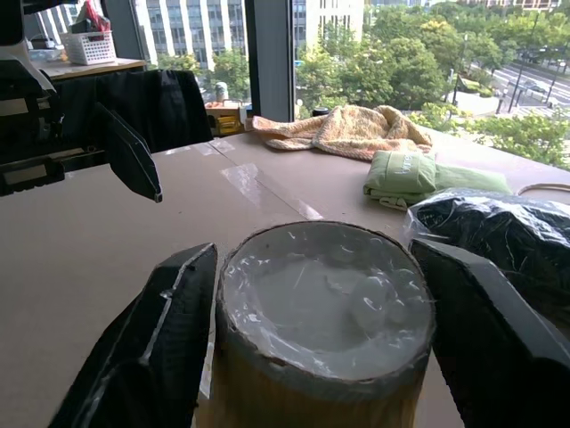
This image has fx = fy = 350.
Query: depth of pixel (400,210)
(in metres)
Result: 0.411 metres
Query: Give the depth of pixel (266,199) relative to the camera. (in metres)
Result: 0.457 metres
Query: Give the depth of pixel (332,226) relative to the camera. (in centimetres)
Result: 10.0 centimetres
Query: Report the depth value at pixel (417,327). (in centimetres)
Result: 7.3 centimetres
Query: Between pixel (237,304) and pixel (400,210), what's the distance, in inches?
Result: 14.3 inches
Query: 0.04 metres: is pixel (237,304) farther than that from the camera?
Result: yes
